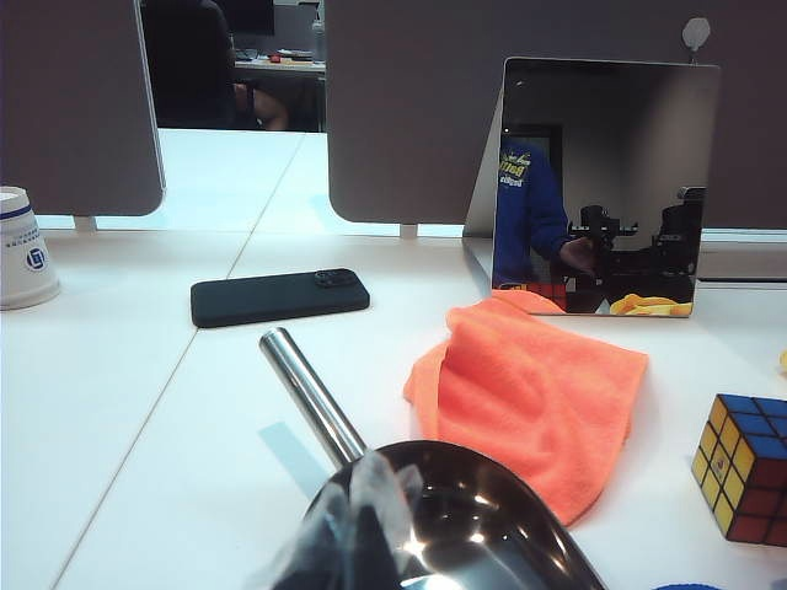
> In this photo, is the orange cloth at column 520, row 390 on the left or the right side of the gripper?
right
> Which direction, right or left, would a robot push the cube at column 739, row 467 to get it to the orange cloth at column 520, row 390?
left
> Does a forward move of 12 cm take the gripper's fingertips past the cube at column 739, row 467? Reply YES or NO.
NO.
